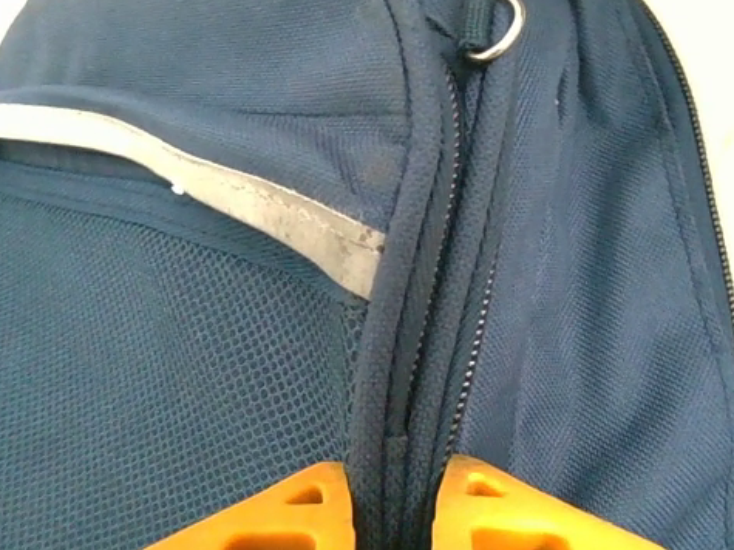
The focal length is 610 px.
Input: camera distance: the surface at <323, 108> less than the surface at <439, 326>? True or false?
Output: false
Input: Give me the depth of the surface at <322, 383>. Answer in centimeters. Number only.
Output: 10.8
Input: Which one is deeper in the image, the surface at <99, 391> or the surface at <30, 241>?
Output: surface at <30, 241>
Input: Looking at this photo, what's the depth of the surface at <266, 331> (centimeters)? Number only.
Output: 11.6
